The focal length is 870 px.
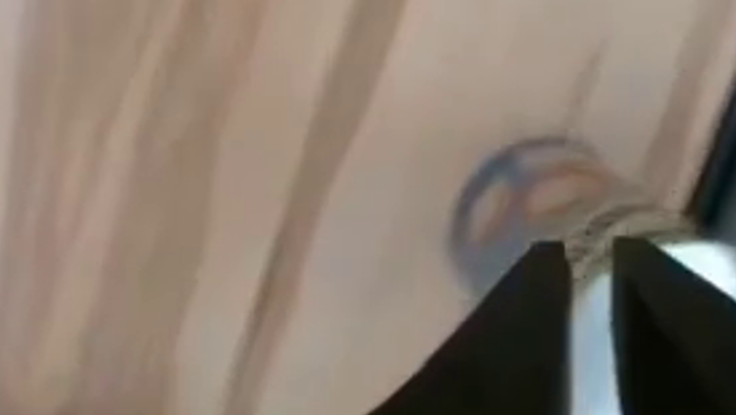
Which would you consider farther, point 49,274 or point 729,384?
point 49,274

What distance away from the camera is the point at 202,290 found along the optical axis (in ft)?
0.975

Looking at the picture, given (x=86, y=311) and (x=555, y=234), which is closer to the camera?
(x=555, y=234)

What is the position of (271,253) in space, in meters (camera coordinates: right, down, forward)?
(-0.030, 0.014, 0.296)

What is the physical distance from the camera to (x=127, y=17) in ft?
0.865

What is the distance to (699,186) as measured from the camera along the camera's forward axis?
31.4cm

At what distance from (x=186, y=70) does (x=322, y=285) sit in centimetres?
8.5

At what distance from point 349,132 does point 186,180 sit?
0.173 ft

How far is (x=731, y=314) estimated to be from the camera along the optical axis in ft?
0.257

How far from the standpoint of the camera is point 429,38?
0.280 metres

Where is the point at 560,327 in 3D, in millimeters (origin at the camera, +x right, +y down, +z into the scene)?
(18, 11, 79)

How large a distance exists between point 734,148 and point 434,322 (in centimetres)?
13.0

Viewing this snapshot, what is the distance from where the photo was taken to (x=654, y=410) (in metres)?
0.083

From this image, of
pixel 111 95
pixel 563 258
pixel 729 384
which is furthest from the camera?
pixel 111 95

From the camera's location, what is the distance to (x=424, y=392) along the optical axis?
69 millimetres

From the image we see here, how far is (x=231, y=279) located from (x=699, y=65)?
0.590ft

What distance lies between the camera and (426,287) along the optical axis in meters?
0.311

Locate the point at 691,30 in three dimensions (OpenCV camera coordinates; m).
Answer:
(0.116, -0.063, 0.294)

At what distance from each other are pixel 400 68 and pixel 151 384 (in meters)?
0.132

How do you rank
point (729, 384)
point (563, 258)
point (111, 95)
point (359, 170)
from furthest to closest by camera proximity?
point (359, 170) > point (111, 95) > point (563, 258) > point (729, 384)

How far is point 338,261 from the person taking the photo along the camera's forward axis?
301 mm
